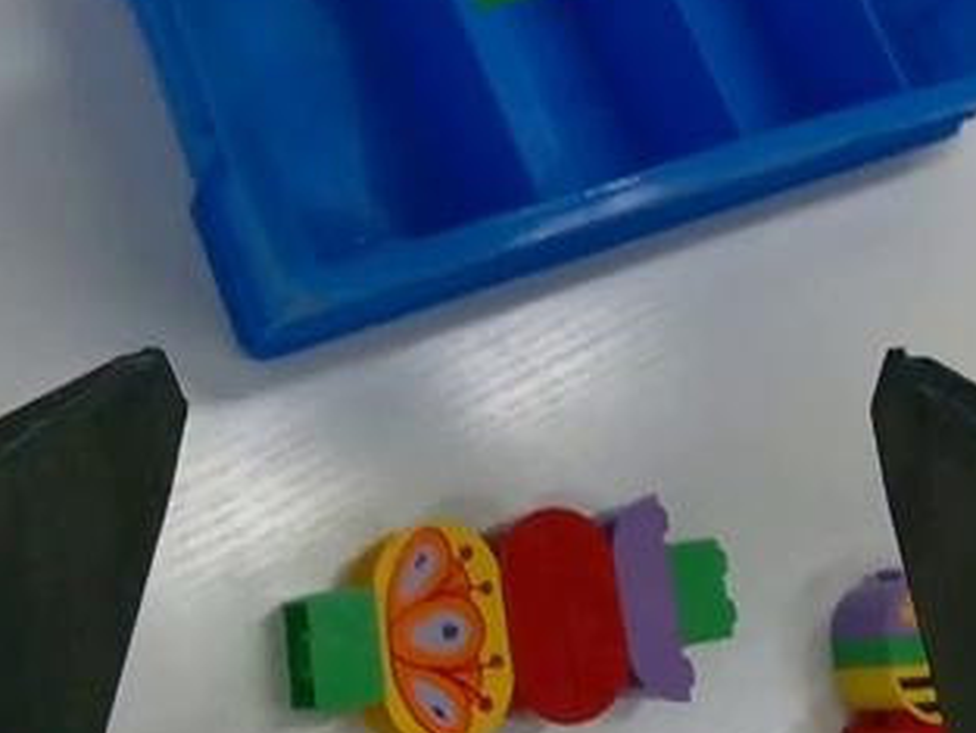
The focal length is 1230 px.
**Question:** Is the green lego brick located at (332,625) narrow enough to fit between fingers that open to 0.062 metres? (yes/no)
**Answer:** Yes

**Question:** Say right or left: which way should the green lego brick located at (332,625) move to be centred horizontally in this photo?
**Answer:** Right

**Question:** The location of the green lego brick located at (332,625): how do I move the blue tray located at (400,148) there, using the camera's left/right, up/down and forward/back?
**Answer:** Left by 0.007 metres / down by 0.137 metres / back by 0.087 metres

